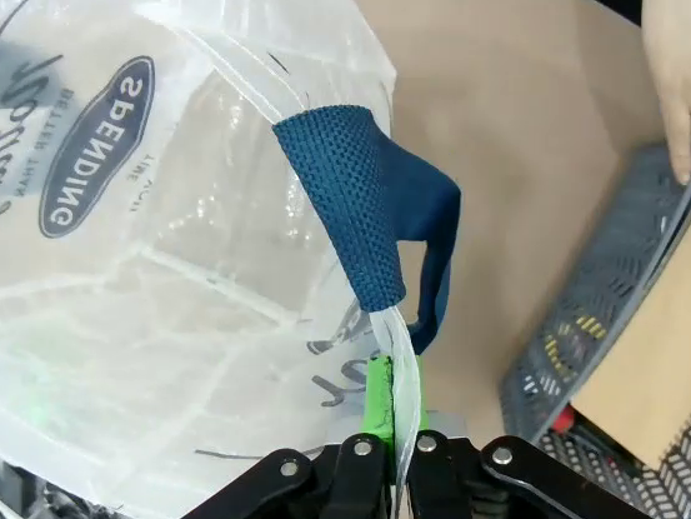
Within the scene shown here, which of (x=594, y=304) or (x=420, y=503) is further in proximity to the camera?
(x=594, y=304)

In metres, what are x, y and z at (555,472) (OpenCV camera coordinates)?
(0.046, 0.046, 0.085)

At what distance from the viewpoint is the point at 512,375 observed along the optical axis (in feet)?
1.220

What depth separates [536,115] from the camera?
0.359m

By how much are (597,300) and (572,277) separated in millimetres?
66

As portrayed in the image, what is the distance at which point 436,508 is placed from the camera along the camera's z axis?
0.255 feet

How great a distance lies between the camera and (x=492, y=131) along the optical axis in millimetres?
370

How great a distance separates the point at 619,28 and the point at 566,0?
0.054 metres

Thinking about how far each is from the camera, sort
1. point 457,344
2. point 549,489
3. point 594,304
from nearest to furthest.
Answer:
point 549,489
point 594,304
point 457,344

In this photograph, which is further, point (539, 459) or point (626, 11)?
point (626, 11)

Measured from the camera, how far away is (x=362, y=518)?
77 mm

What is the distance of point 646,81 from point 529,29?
0.389ft

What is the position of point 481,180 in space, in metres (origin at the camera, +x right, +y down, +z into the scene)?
(0.117, -0.069, 0.377)

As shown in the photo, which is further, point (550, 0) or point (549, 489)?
point (550, 0)

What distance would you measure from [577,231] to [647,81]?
0.160 meters

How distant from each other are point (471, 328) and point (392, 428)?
300 millimetres

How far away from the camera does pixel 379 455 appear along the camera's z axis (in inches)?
3.78

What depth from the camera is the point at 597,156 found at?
1.150 feet

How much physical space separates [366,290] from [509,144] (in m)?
0.312

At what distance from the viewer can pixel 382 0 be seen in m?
0.368

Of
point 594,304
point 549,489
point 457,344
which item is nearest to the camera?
point 549,489

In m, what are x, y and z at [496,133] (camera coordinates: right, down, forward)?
(0.130, -0.110, 0.370)

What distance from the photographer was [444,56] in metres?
0.371
